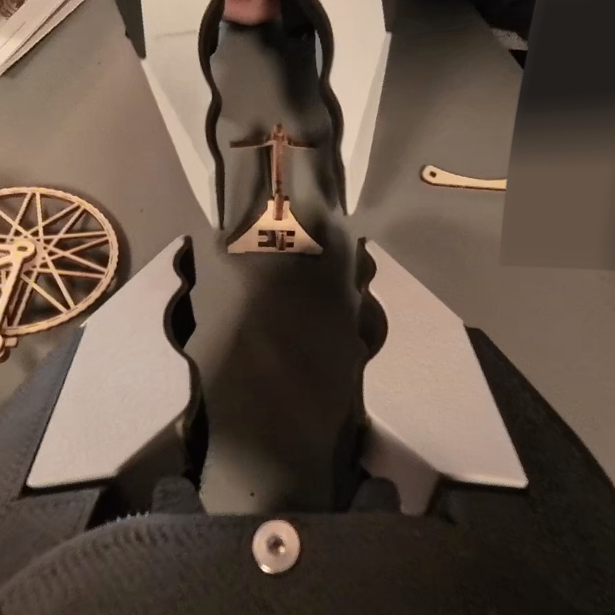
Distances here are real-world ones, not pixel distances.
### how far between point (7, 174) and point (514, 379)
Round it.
The real-world distance between point (7, 174) and point (514, 379) is approximately 8 inches.

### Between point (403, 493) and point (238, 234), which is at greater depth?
Of point (403, 493) and point (238, 234), the one with the larger depth is point (238, 234).

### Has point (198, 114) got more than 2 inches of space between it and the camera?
yes

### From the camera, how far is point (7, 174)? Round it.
The scene depth at point (7, 174) is 6 inches.

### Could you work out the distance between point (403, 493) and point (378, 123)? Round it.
The Euclidean distance from point (403, 493) to point (378, 123) measures 7 inches.

